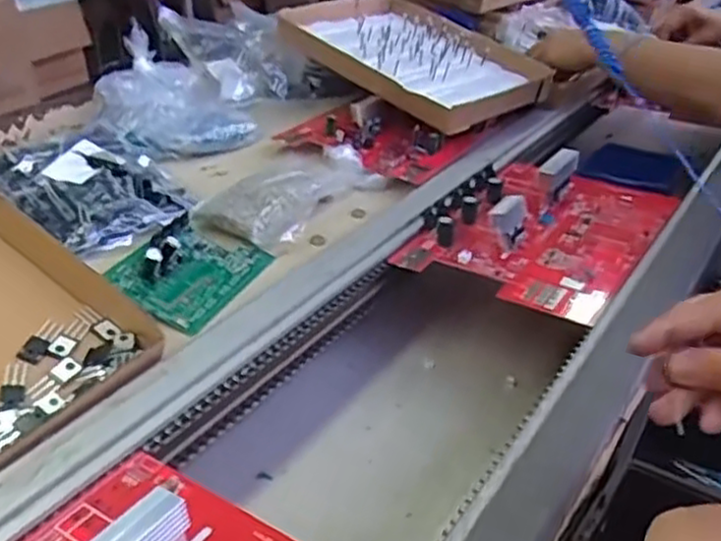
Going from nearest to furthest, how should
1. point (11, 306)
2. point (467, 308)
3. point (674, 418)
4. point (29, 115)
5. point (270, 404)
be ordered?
point (674, 418), point (11, 306), point (270, 404), point (467, 308), point (29, 115)

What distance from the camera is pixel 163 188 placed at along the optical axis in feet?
2.49

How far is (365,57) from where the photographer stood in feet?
3.17

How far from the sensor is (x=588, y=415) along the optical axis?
1.627 ft

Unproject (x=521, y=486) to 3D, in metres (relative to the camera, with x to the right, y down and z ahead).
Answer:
(0.096, 0.129, 0.434)

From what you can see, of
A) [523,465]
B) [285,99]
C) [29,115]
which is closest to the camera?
[523,465]

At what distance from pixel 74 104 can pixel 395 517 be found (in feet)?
2.10

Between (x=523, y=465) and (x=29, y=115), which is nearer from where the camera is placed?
(x=523, y=465)

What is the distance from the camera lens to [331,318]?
0.64m

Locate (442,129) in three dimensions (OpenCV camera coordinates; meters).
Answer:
(0.098, -0.170, 0.882)

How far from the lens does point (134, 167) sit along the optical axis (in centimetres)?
75.8

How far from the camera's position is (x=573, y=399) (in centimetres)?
50.4

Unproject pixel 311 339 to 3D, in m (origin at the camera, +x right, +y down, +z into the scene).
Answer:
(-0.041, 0.058, 0.614)

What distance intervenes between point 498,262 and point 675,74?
34.6 centimetres

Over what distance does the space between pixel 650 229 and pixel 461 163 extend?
0.747 ft

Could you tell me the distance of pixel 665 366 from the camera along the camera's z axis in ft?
1.08

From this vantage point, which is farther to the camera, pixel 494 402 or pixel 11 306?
pixel 494 402

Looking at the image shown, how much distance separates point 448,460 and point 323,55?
58.5 cm

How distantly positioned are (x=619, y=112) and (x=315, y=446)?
810 millimetres

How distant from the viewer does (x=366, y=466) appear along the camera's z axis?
2.013ft

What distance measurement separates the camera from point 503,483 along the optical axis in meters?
0.43

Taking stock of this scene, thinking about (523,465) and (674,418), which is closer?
(674,418)

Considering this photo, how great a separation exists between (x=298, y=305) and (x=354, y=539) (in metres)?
0.19
